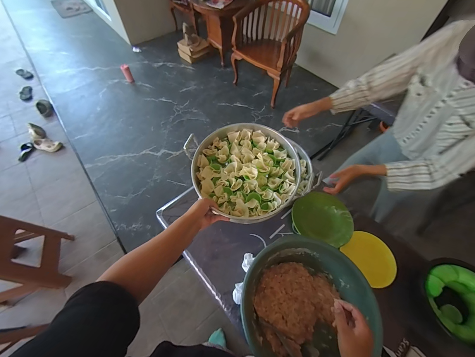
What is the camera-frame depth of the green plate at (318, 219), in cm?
77.1
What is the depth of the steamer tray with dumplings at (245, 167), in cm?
67.8
